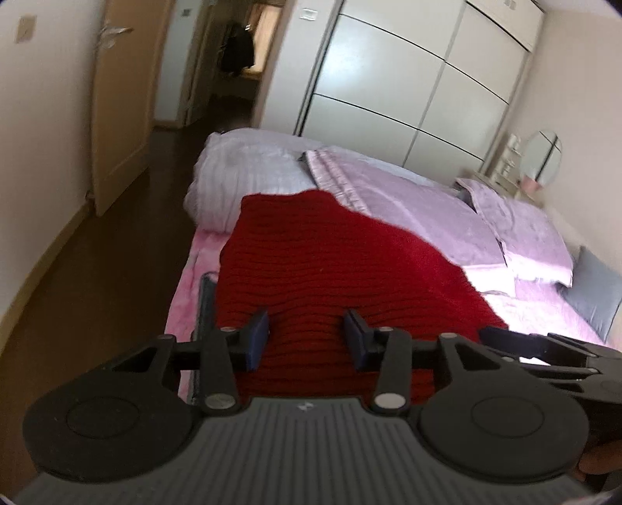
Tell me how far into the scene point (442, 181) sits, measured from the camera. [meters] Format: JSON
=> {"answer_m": 2.342}
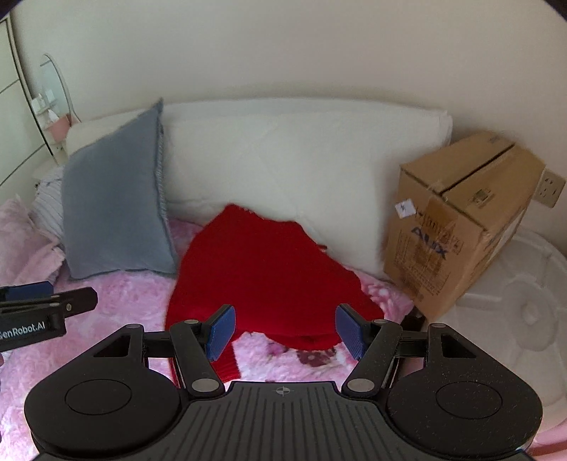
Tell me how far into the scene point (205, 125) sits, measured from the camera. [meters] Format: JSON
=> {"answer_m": 0.502}
